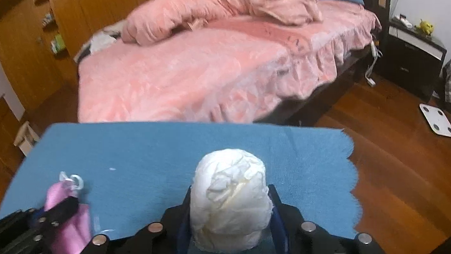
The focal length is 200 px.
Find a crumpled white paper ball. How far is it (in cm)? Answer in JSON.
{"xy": [231, 203], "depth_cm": 8.6}
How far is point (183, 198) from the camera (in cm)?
16.3
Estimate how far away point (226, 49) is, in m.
0.528
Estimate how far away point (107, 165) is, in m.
0.202
